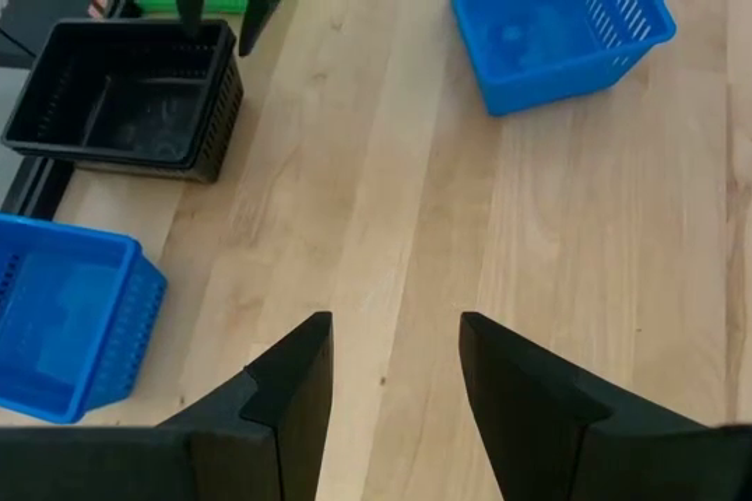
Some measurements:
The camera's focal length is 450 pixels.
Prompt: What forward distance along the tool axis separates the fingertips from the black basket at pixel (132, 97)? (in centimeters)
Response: 31.6

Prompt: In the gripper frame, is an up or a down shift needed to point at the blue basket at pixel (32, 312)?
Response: down

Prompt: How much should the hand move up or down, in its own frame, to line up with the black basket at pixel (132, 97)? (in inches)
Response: up 2.0

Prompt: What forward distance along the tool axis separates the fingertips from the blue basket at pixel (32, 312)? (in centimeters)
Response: 21.1

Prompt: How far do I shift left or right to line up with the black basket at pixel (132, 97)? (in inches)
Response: left 8.0

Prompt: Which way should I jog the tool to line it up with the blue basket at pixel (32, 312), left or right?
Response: left

